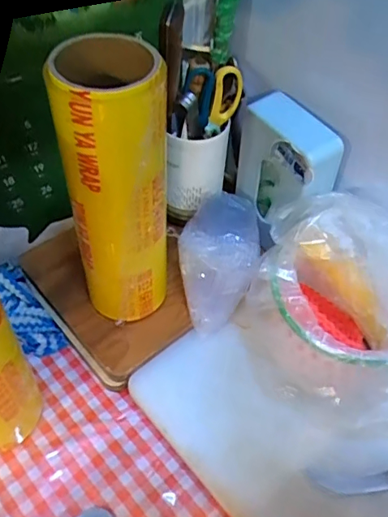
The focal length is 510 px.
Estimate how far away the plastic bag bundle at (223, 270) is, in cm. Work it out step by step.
Edges: (213, 194), (222, 327)
True size ≈ 16.5 cm
Size in the image = √((222 − 213)² + (327 − 194)²) = 133 px
Depth = focal length × true size / size in the image = 510 × 16.5 / 133 = 63.3 cm
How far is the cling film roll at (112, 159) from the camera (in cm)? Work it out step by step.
Edges: (107, 32), (105, 317)
True size ≈ 28.5 cm
Size in the image = √((107 − 105)² + (317 − 32)²) = 285 px
Depth = focal length × true size / size in the image = 510 × 28.5 / 285 = 51.0 cm
